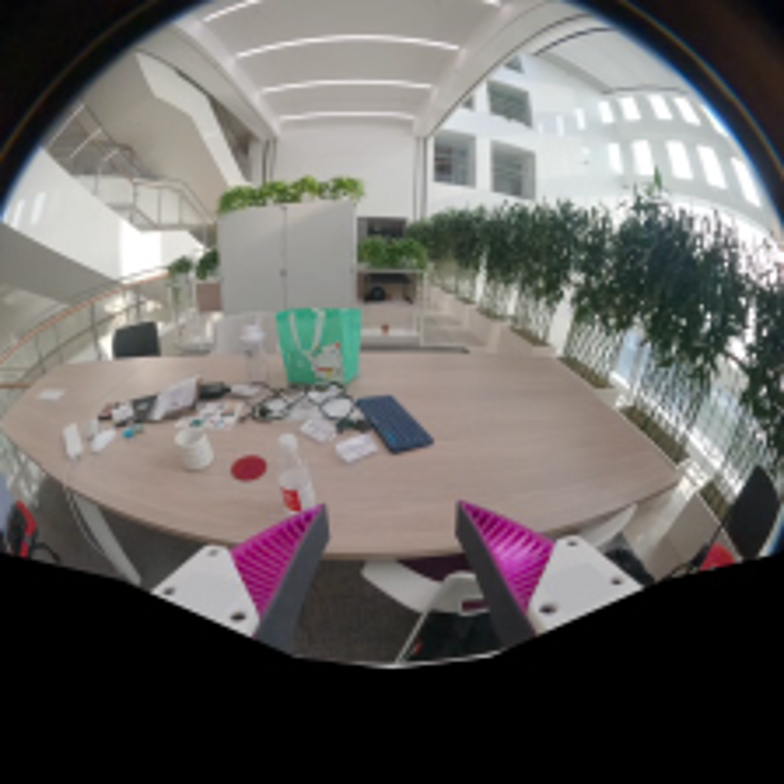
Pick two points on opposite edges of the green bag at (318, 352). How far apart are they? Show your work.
Physical size ≈ 23.4 cm
Opposite edges: (318, 309), (318, 379)
Apparent size = 379 - 309 = 70 px
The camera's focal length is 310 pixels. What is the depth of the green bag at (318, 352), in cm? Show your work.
Distance from the camera = focal length * physical size / apparent size = 310 * 23.4 / 70 = 103.6 cm
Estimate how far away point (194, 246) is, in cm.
457.7
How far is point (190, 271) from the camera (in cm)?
284.3
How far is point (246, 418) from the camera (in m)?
0.83
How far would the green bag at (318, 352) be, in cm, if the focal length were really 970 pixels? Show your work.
Distance from the camera = focal length * physical size / apparent size = 970 * 23.4 / 70 = 324.3 cm
